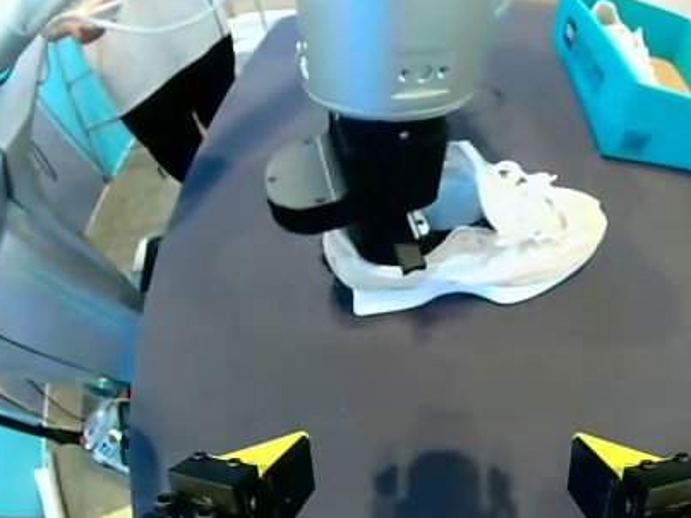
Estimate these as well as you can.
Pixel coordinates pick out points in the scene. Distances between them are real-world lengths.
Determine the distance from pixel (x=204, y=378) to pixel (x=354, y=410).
7.4 in.

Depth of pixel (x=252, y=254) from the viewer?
17.8 in.

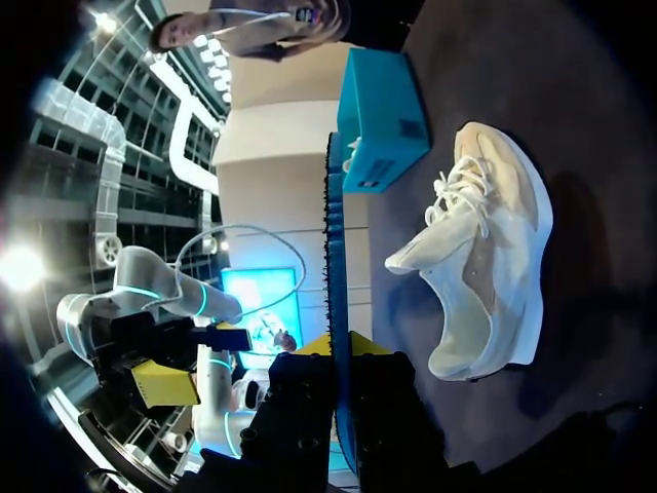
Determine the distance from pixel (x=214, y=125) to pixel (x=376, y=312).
291.3 in.

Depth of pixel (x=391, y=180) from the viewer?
22.5 in.

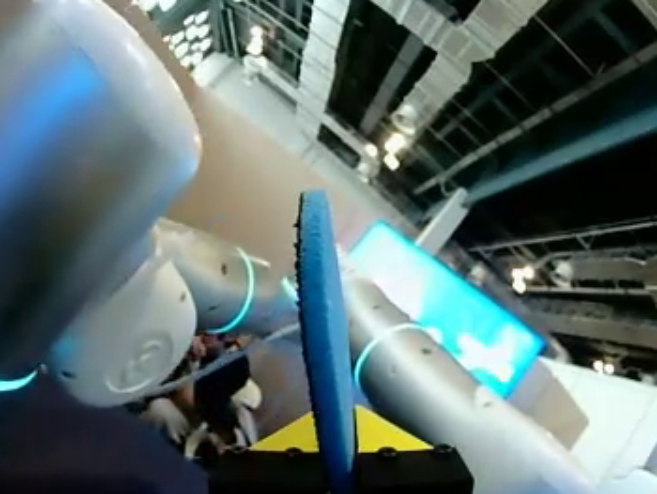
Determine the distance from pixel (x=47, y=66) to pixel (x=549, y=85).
272.9 in.

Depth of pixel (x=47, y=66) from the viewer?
3.0 in.

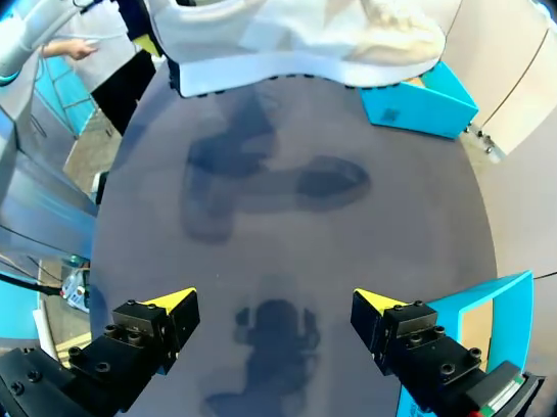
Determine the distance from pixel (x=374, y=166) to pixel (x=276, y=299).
12.7 in.

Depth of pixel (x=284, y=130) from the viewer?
17.4 in.

